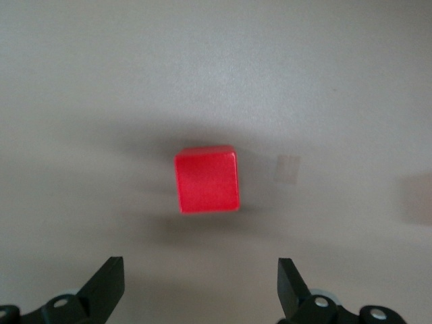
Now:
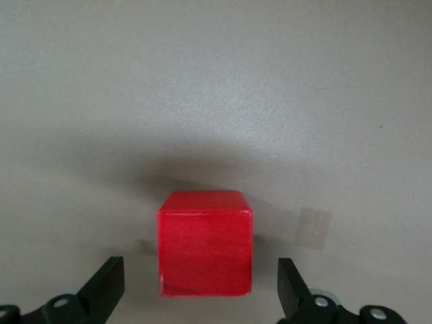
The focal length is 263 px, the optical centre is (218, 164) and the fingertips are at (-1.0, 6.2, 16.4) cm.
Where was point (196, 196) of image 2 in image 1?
[199, 149]
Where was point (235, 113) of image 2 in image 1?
[224, 87]
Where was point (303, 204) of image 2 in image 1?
[278, 151]
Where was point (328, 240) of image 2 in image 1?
[299, 177]
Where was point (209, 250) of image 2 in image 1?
[209, 180]
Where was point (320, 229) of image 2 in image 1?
[293, 169]
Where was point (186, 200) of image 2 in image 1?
[192, 151]
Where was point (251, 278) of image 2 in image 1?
[238, 198]
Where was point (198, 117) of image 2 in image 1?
[197, 92]
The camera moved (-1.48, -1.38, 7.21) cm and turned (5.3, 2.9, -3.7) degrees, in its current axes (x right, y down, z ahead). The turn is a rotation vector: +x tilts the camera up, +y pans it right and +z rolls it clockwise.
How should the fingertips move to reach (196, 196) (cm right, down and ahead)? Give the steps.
In image 1: (199, 149)
Lens distortion: small
With the camera's turn undone = (199, 149) rotated by (-5.3, -2.9, 3.7) degrees = (186, 172)
Disparity in y = 172 - 196 = -24 px
Pixels from centre = 172 - 164 = 8 px
Depth = (focal length * move down - pixels from centre * move ahead) / disparity = (263 * (-1.38) - 8 * 7.21) / (-24) = (-362.94 - 57.68) / (-24) = -420.62 / (-24) = 17.5 cm
Right of the camera = (x - centre x) * depth / focal length = (196 - 218) * 17.5 / 263 = -1.5 cm
Down from the camera = (y - centre y) * depth / focal length = (196 - 164) * 17.5 / 263 = 2.1 cm
Offset = (right, down, depth) - fingertips = (-1.5, 2.1, 17.5) - (-1.0, 6.2, 16.4) = (-0.5, -4.1, 1.1) cm
Between the fingers? no
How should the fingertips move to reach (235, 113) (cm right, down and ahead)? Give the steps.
In image 1: (224, 87)
Lens distortion: small
With the camera's turn undone = (224, 87) rotated by (-5.3, -2.9, 3.7) degrees = (215, 113)
Disparity in x = 215 - 235 = -20 px
Pixels from centre = 215 - 218 = -3 px
Depth = (focal length * move right - pixels from centre * move ahead) / disparity = (263 * (-1.48) - (-3) * 7.21) / (-20) = (-389.24 - (-21.63)) / (-20) = -367.61 / (-20) = 18.4 cm
Right of the camera = (x - centre x) * depth / focal length = (235 - 218) * 18.4 / 263 = 1.2 cm
Down from the camera = (y - centre y) * depth / focal length = (113 - 164) * 18.4 / 263 = -3.6 cm
Offset = (right, down, depth) - fingertips = (1.2, -3.6, 18.4) - (-1.0, 6.2, 16.4) = (2.2, -9.8, 2.0) cm
Between the fingers? no
